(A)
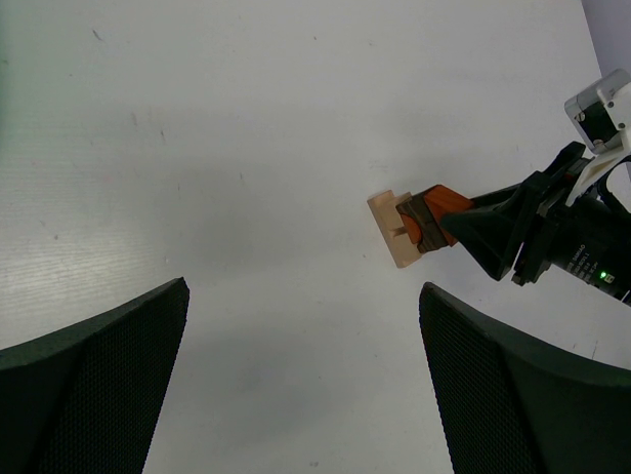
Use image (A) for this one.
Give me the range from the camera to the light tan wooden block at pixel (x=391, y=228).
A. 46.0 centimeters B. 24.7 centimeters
A
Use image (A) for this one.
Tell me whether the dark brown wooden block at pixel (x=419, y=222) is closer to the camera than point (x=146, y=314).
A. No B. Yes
A
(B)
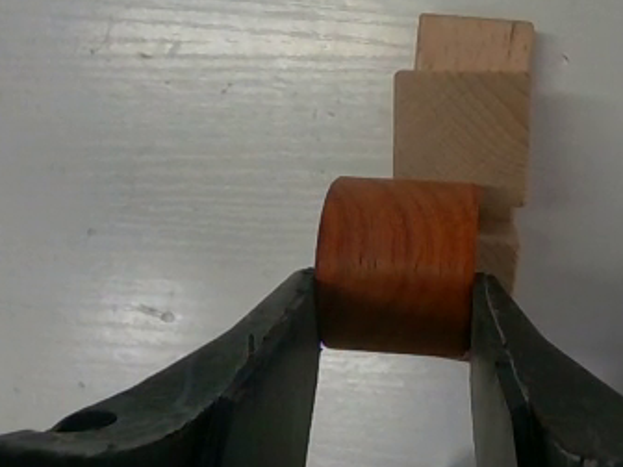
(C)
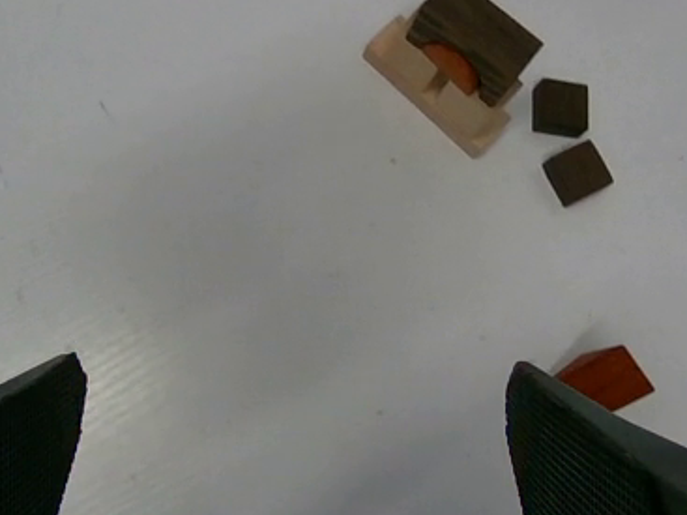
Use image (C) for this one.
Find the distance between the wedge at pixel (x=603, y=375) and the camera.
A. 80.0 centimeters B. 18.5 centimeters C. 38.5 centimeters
C
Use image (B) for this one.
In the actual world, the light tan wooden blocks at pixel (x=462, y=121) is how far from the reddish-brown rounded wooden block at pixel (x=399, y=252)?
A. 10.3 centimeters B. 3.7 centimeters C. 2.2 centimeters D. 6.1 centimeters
B
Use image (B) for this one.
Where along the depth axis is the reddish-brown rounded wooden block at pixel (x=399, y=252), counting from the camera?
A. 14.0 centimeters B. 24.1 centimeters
A
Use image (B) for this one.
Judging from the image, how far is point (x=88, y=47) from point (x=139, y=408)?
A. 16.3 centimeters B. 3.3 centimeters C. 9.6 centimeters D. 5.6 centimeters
A
